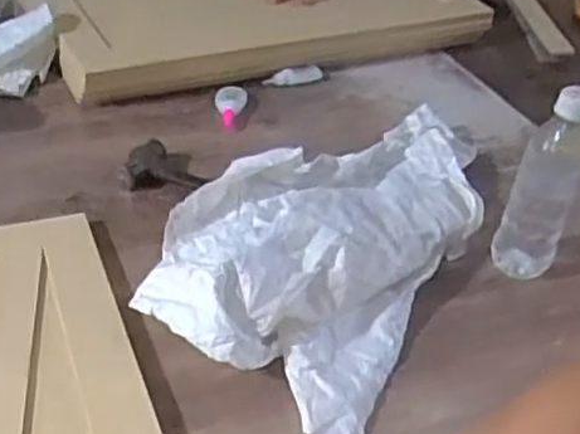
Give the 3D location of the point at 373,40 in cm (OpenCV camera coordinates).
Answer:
(12.4, -26.4, 120.0)

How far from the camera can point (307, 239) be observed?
71.5 cm

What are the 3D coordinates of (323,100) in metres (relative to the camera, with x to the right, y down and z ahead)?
(0.047, -0.163, 1.109)

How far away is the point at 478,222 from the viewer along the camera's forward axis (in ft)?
2.744

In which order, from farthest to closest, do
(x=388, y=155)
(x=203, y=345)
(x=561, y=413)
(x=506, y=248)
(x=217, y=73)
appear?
(x=217, y=73), (x=388, y=155), (x=506, y=248), (x=203, y=345), (x=561, y=413)

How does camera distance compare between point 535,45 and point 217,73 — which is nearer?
point 217,73

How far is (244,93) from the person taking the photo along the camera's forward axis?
1079mm

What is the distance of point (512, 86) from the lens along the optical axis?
1.191 metres

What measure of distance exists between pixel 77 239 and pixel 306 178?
0.889ft

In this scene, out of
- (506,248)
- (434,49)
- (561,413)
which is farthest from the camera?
(434,49)

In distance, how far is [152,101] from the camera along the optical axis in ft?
3.497

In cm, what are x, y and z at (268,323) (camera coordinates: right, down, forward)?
(-1.8, 8.9, 66.1)

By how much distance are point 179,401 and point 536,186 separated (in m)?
0.384

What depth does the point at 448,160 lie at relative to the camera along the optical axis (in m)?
0.921

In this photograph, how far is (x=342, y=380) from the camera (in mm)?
670

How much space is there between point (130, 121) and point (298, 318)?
1.552 ft

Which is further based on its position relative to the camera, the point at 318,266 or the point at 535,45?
the point at 535,45

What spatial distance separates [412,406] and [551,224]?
238mm

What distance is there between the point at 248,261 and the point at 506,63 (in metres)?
0.742

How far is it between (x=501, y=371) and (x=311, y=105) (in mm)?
506

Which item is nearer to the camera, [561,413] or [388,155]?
[561,413]

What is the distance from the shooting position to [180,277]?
0.670m

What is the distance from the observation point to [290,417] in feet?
2.150
